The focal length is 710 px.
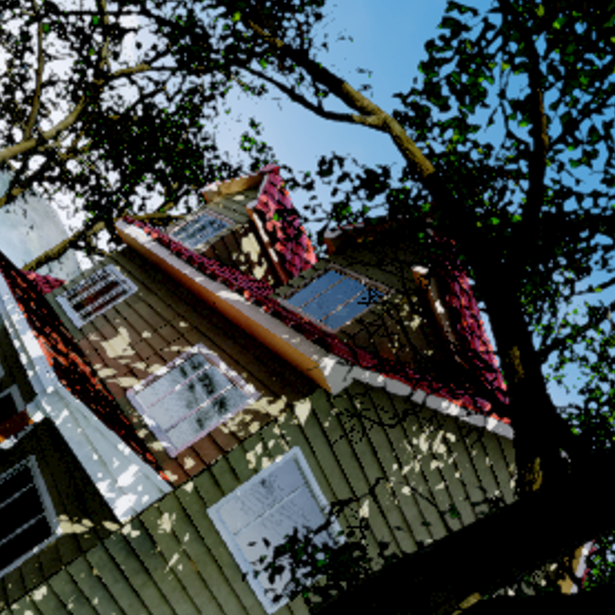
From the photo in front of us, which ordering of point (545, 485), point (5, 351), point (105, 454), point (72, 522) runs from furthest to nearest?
point (5, 351) → point (72, 522) → point (105, 454) → point (545, 485)

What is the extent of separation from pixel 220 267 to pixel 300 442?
495 cm

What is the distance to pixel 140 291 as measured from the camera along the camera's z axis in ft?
43.6

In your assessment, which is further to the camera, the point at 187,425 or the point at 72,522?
the point at 187,425

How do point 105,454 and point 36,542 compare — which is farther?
point 36,542

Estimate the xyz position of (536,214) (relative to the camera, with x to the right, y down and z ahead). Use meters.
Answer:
(1.60, -0.72, 5.68)

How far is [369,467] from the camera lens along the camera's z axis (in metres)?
10.0

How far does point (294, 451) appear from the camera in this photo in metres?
9.27

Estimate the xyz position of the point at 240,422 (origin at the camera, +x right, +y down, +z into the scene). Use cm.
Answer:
(-90, 143, 912)

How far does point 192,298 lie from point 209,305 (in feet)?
1.90

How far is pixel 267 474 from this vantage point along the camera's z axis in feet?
30.2

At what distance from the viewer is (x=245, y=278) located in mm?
13132

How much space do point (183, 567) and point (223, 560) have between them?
540 millimetres

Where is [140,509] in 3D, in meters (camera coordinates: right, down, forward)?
(-2.00, 2.36, 8.37)

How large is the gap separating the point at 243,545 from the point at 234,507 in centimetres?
59

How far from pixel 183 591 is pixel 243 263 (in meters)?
6.93

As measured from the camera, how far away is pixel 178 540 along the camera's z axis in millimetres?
8771

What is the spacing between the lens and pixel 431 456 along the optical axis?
1054 centimetres

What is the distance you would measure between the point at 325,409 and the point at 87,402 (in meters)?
3.10

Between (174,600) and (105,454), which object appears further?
(174,600)

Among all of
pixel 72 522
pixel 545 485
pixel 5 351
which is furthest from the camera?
pixel 5 351

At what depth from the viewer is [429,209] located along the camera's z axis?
7.41 meters

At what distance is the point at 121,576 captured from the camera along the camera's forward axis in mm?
8489
